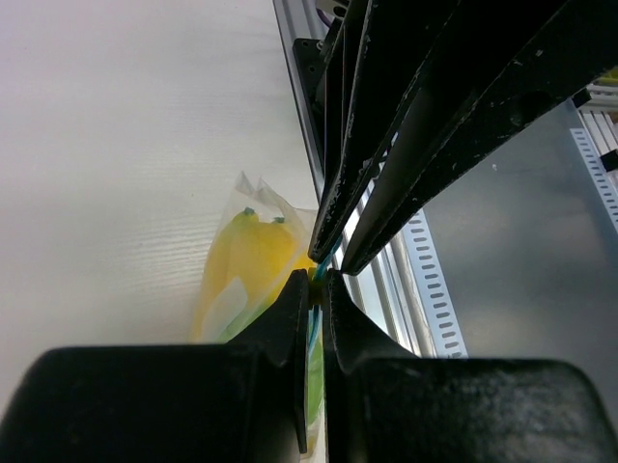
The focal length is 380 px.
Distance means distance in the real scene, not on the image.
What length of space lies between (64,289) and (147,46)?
0.27m

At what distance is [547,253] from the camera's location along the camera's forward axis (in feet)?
1.66

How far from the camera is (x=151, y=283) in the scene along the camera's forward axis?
0.33 m

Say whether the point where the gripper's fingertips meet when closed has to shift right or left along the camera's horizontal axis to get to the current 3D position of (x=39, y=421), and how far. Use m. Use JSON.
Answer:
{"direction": "left", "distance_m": 0.024}

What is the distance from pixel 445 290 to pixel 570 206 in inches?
11.07

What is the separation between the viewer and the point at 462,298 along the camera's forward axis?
1.425 ft

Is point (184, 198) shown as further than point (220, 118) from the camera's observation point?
No

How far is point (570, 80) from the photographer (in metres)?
0.08

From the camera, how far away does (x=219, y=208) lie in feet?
1.23

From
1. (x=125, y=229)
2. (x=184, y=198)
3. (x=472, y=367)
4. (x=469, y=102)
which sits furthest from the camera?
(x=184, y=198)

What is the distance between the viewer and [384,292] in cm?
40.4

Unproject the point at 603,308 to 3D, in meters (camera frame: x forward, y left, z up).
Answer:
(0.505, -0.392, -0.103)

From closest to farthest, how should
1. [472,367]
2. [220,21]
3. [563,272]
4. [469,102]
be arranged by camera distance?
1. [472,367]
2. [469,102]
3. [220,21]
4. [563,272]

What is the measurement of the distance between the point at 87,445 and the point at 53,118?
40.9 cm

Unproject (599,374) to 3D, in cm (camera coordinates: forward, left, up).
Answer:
(46.2, -35.3, -17.7)

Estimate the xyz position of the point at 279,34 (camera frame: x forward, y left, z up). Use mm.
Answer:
(482, 44, 255)

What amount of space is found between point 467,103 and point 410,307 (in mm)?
340

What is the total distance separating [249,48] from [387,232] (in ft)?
1.35

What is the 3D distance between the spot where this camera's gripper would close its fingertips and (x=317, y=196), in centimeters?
27.6

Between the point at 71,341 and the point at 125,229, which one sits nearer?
the point at 71,341

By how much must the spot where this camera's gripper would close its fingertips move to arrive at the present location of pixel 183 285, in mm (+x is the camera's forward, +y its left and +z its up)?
(188, 117, -28)

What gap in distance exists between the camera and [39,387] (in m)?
0.03

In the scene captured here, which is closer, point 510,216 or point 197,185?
point 197,185

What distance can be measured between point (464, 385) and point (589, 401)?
0.01m

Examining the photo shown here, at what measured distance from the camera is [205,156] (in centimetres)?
38.7

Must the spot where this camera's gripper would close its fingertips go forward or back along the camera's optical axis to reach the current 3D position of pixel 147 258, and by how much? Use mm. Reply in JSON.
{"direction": "forward", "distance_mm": 185}

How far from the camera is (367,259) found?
13.4 centimetres
